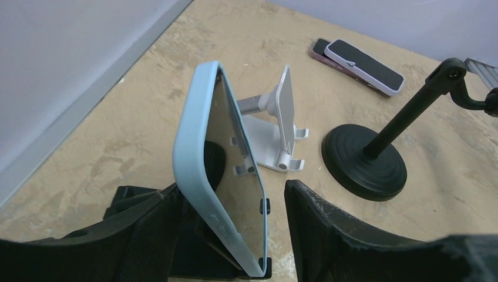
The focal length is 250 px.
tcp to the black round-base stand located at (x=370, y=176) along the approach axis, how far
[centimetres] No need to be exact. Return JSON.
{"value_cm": 9}
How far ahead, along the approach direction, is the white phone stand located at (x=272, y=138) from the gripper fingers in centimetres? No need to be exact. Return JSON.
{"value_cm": 13}
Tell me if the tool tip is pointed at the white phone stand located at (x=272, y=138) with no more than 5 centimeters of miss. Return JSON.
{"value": false}
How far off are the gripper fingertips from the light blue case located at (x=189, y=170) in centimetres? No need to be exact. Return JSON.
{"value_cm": 7}
